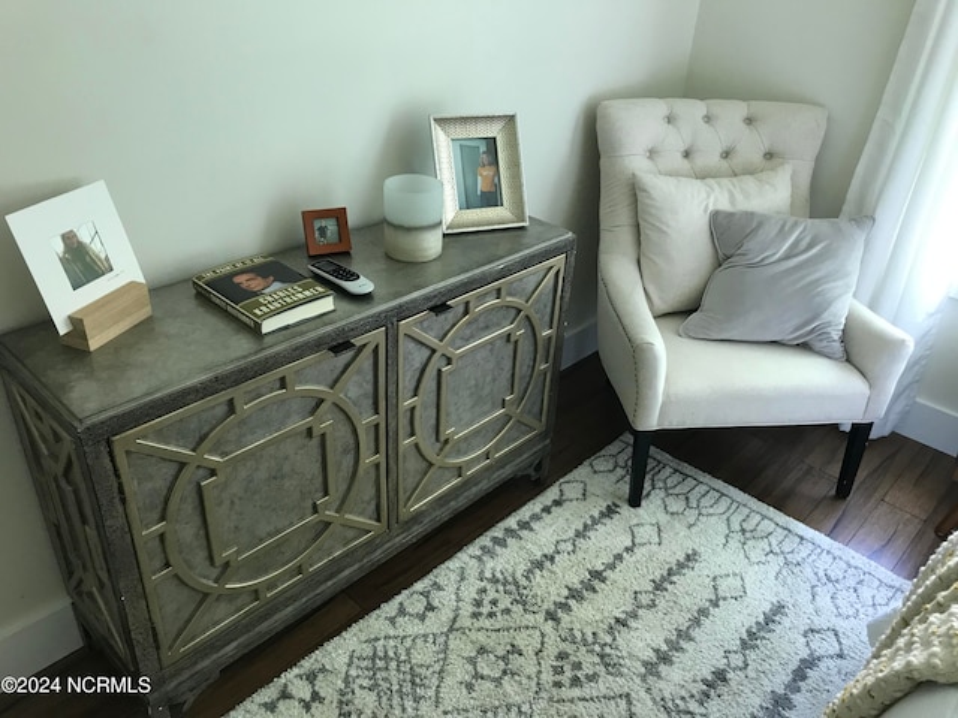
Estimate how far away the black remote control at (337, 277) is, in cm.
155.8
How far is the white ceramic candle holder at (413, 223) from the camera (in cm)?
167.6
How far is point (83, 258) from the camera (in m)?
1.287
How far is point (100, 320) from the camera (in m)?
1.326
